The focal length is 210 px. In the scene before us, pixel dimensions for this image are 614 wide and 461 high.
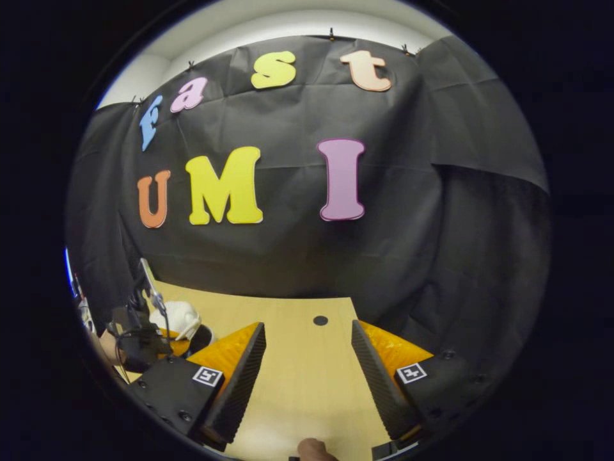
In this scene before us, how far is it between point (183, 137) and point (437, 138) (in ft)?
3.449

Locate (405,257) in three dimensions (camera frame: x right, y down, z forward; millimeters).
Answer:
(419, 128, 777)

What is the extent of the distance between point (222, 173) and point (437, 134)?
0.884m

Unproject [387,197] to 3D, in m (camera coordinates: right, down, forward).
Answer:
(0.306, -0.143, 0.709)

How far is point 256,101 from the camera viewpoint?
23.41 inches

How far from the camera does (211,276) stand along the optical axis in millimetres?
782

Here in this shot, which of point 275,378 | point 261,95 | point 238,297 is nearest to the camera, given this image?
point 275,378

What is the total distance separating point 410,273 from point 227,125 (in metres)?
1.045

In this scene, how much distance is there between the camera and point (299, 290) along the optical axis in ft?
2.629

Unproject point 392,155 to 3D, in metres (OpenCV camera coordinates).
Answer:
(0.321, -0.322, 0.663)

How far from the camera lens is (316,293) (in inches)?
31.85

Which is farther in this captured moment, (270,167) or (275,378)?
(270,167)

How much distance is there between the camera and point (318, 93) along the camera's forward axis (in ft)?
1.919

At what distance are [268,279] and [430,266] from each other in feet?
2.435

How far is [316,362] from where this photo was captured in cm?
46.6

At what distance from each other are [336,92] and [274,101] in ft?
0.780

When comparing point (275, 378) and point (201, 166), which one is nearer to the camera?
point (275, 378)

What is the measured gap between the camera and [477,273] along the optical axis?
55.9cm

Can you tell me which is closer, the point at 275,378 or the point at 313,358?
the point at 275,378

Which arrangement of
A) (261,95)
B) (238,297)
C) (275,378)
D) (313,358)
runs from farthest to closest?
(238,297), (261,95), (313,358), (275,378)

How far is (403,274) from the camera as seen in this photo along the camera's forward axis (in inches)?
31.73

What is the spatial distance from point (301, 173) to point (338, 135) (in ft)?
0.686

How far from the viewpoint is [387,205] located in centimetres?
71.8
